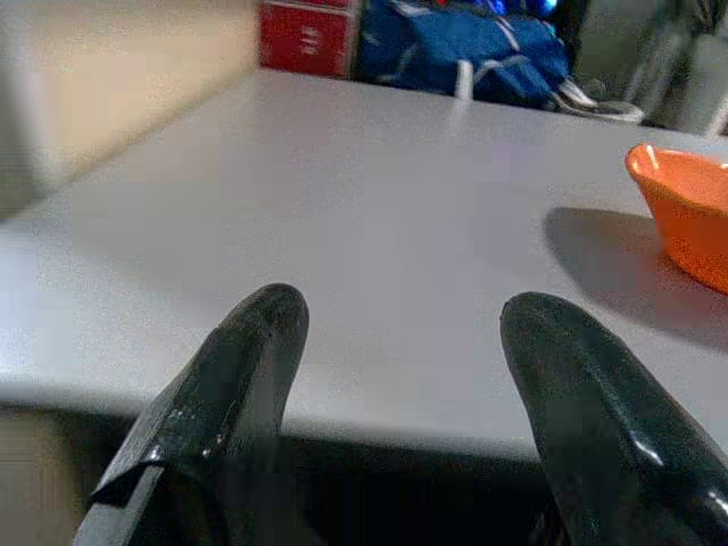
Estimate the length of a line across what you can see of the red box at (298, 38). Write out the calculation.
Actual size: about 14.8 cm
Endpoints: (261, 35), (350, 43)
Size in pixels = sqrt((350 - 261)^2 + (43 - 35)^2) = 89 px
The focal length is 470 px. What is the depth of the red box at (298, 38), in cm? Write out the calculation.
Depth = focal length * actual size / size in pixels = 470 * 14.8 / 89 = 78.2 cm
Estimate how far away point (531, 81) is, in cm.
81.2
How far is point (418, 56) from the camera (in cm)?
76.2
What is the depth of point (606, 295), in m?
0.29
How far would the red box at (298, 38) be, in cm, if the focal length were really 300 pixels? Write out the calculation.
Depth = focal length * actual size / size in pixels = 300 * 14.8 / 89 = 49.9 cm
